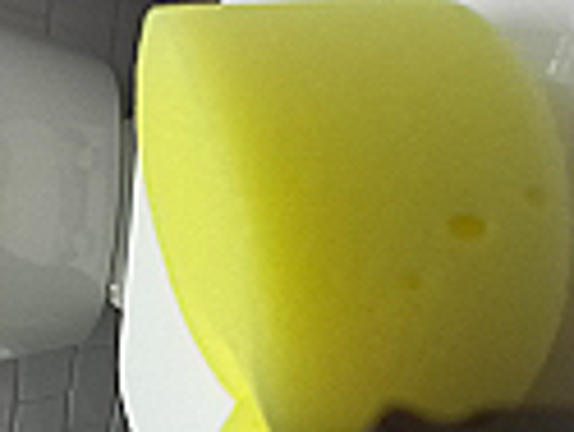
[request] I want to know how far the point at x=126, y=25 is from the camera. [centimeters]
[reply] 53.6 centimetres
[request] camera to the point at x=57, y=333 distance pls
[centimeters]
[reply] 43.1 centimetres
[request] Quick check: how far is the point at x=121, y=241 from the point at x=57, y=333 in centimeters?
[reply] 12.7 centimetres
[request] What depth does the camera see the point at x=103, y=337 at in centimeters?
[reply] 66.1 centimetres
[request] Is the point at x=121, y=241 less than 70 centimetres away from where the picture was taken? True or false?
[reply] true
